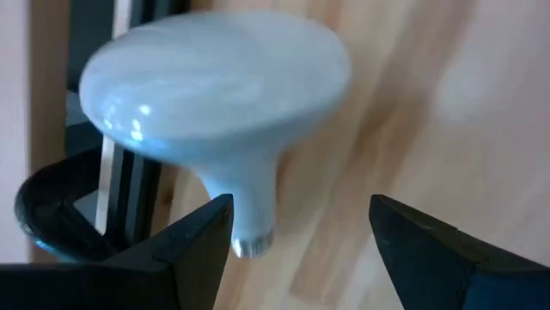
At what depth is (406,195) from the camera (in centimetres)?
15.1

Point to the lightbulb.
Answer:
[219,96]

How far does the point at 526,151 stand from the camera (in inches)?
5.32

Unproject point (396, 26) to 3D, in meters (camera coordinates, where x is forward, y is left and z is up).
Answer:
(0.130, -0.056, 0.062)

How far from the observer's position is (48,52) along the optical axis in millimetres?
166

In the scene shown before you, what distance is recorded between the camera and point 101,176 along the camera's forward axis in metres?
0.169

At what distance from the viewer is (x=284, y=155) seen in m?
0.157

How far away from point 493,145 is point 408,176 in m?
0.042

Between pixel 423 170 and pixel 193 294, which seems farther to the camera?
pixel 423 170

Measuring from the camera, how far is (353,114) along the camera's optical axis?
14.4cm

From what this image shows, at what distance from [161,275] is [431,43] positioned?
0.143 metres

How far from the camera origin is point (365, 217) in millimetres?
159

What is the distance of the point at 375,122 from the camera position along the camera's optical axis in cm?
14.4

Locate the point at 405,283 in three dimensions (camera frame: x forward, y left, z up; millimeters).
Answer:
(83, -38, -38)

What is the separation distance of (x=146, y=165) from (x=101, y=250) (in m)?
0.059

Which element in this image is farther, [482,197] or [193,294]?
[482,197]

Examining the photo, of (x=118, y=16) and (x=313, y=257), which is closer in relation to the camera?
(x=118, y=16)

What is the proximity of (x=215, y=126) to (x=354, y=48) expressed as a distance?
79 mm
